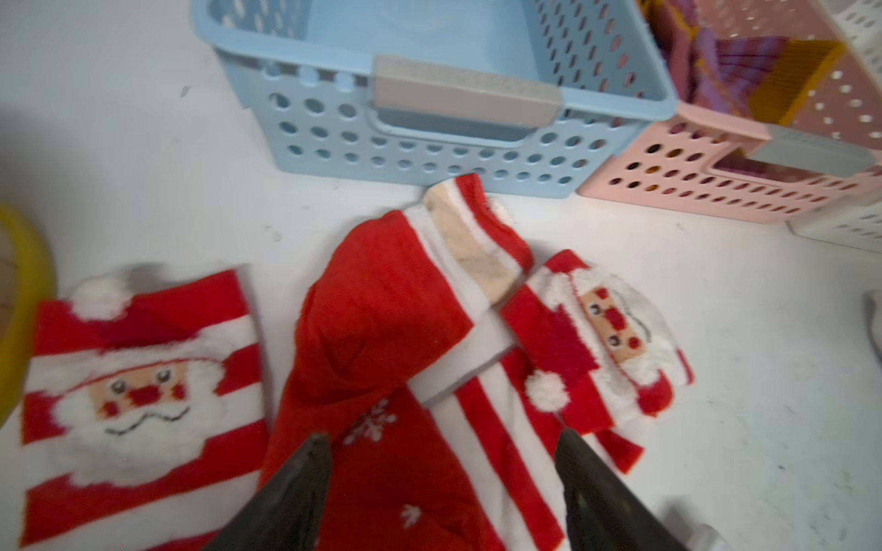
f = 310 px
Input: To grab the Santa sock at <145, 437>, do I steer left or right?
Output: That's left.
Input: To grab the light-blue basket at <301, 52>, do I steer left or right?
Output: That's left.
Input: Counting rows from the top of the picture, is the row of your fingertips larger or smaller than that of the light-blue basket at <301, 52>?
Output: The row number is larger for the fingertips.
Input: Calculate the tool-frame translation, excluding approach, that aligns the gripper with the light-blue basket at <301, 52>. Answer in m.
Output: Move 0.050 meters left and 0.103 meters up.
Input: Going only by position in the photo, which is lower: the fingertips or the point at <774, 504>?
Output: The point at <774, 504> is lower in the photo.
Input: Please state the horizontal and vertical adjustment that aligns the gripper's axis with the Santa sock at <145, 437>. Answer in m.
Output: Go 0.117 meters left and 0.024 meters down.
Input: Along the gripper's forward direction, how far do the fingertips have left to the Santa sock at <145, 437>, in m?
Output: 0.019 meters along the approach axis.
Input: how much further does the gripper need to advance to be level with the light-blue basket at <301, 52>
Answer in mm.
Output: 72 millimeters in the pointing direction.
